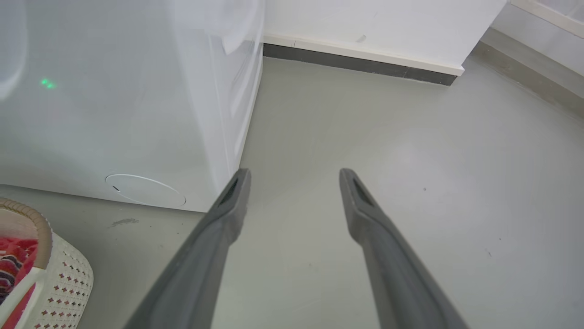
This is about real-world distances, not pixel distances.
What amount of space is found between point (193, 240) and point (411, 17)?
2.727 ft

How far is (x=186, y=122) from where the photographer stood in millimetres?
217

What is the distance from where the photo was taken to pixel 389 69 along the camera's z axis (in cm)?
78.8

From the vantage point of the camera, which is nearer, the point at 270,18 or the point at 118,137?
the point at 118,137

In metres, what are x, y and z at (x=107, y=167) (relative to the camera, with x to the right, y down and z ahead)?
(-0.243, 0.007, 0.292)

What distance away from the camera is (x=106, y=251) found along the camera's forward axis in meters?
0.37

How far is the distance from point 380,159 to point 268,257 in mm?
362

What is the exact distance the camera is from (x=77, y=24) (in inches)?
5.66

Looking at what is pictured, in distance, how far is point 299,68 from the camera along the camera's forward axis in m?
0.78

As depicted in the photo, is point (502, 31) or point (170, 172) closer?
point (170, 172)

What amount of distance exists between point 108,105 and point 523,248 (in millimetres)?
756

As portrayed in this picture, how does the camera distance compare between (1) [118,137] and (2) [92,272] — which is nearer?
(1) [118,137]

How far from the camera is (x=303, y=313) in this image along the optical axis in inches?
13.91

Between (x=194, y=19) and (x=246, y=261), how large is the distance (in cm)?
36.0

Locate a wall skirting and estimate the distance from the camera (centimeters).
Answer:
[360,64], 78.3 centimeters

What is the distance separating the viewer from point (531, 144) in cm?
67.8

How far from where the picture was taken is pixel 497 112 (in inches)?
29.74

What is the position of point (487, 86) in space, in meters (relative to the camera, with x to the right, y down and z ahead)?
(0.771, -0.297, 0.858)
